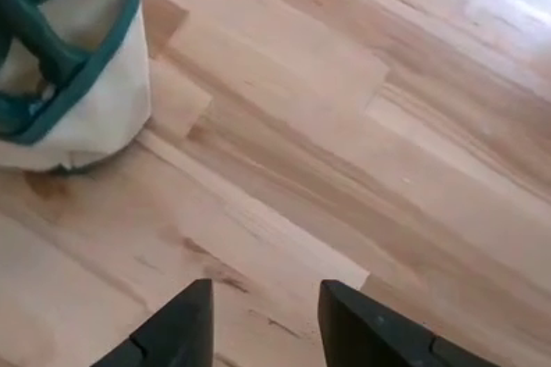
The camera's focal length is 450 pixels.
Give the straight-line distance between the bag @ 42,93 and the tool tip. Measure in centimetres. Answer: 14.0
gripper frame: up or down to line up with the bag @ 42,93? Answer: up
